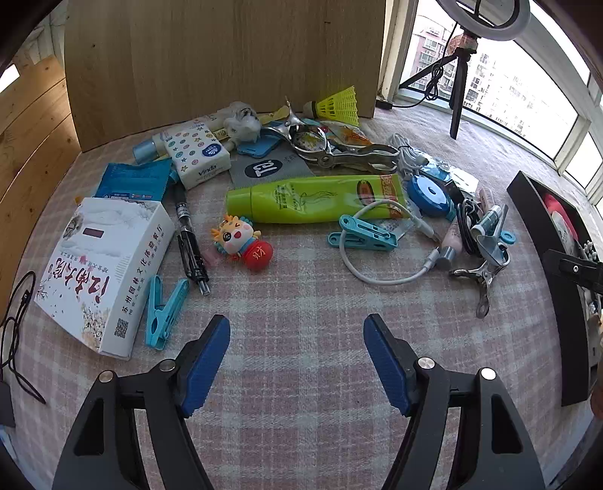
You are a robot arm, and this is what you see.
The white printed box at x=101, y=275 is how far from the yellow shuttlecock at x=337, y=106?
[A] 149 mm [B] 311 mm [C] 646 mm [D] 72 mm
B
Looking at this photo, what's the depth of the surface at x=241, y=109?
[A] 417 mm [B] 217 mm
B
I'm trying to figure out if the white printed box at x=101, y=275 or the green tube at x=316, y=198 is closer to the camera. Which?
[A] the green tube [B] the white printed box
B
How do the tissue pack at x=198, y=156 and the dragon toy at x=241, y=241 compare, which is closer to the camera?
[A] the tissue pack [B] the dragon toy
B
What's the additional depth of the yellow shuttlecock at x=337, y=106 compared with the surface at x=418, y=164?
[A] 20 mm [B] 11 mm [C] 70 mm [D] 38 mm
D
